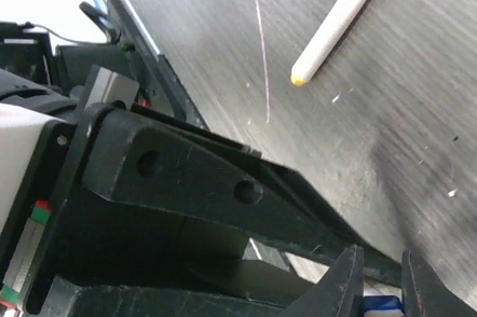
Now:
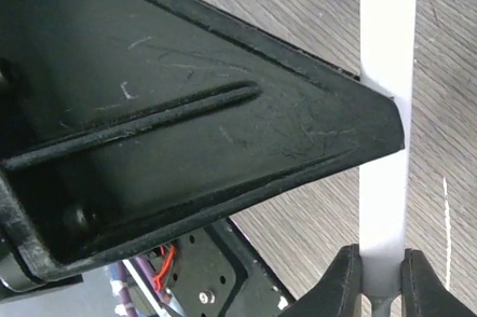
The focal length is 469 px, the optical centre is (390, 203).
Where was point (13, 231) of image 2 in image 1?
moved
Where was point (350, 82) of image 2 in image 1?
moved
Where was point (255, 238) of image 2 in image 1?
[184, 80]
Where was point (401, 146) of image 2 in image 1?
out of view
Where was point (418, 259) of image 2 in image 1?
on the gripper
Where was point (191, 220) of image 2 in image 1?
moved
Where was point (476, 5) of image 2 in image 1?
out of view
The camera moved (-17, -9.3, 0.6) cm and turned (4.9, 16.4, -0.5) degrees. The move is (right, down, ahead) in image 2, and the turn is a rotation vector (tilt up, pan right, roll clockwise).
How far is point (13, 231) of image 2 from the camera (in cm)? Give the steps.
Match in image 1: it moved, so can't triangulate
Estimated depth ≈ 8.5 cm
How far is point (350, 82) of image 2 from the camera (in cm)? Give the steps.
Match in image 1: it moved, so can't triangulate
Estimated depth ≈ 10.9 cm
